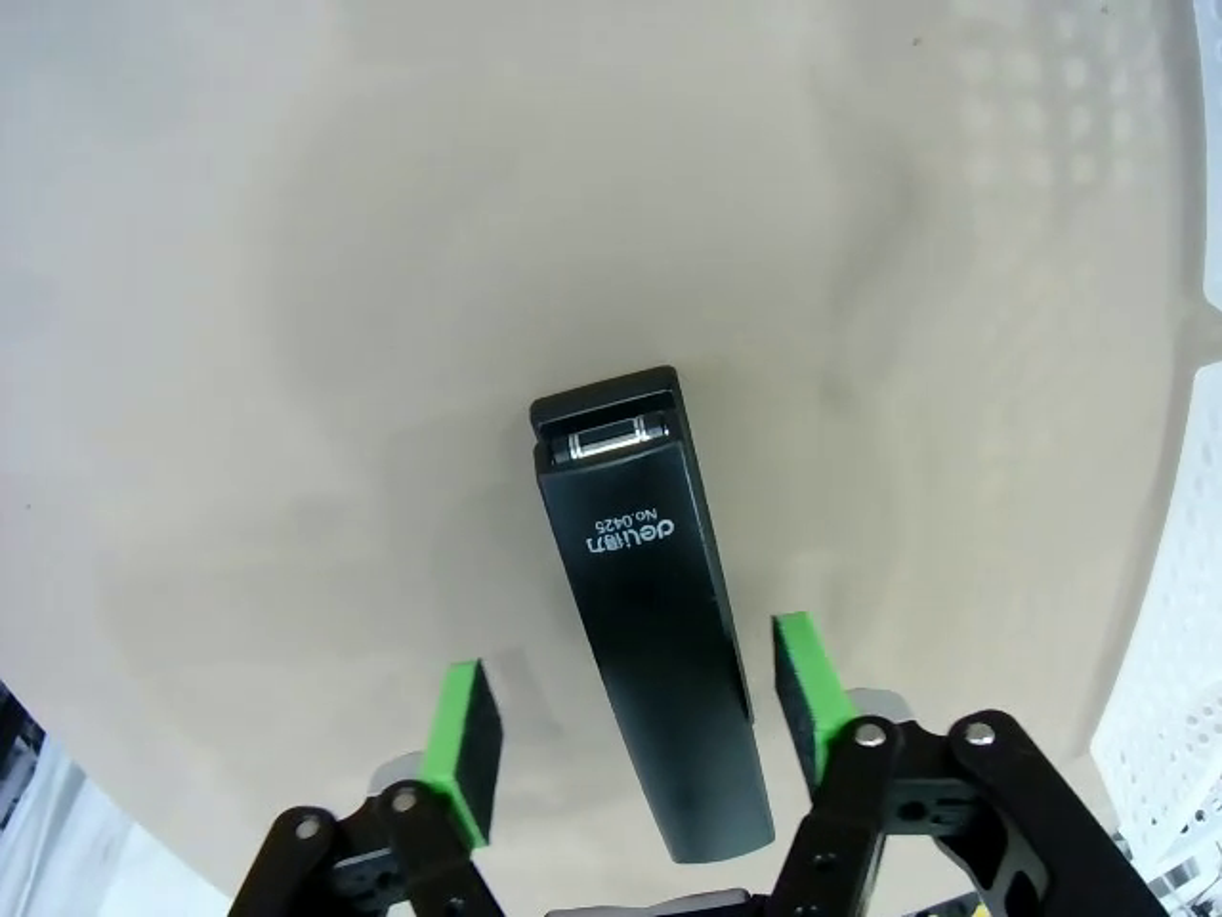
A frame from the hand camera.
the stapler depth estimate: 13.8 cm
